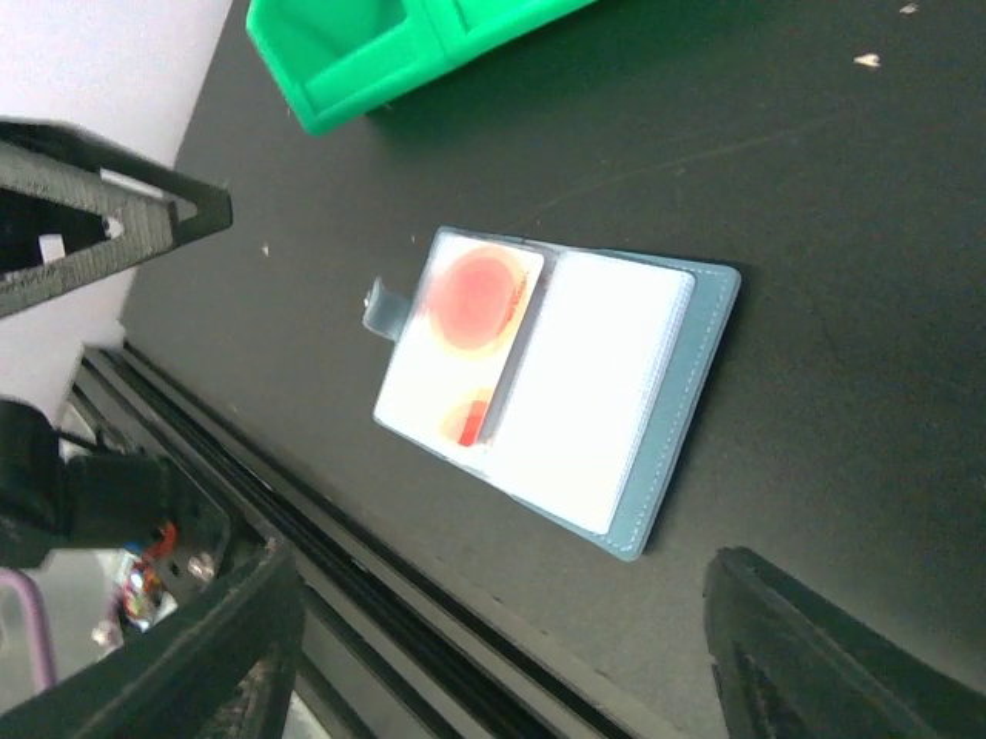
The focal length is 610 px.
Which way, and how far, should the hand shift sideways to be centered on the green bin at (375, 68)?
a: left 66mm
b: right 66mm
a
What is the forward (approach-axis) distance from the jaw tips to the green bin?
a: 65mm
b: 134mm
c: 276mm
d: 568mm
c
How should the TCP move vertically in its camera image, up or down, to point straight at the green bin?
a: up
b: down
a
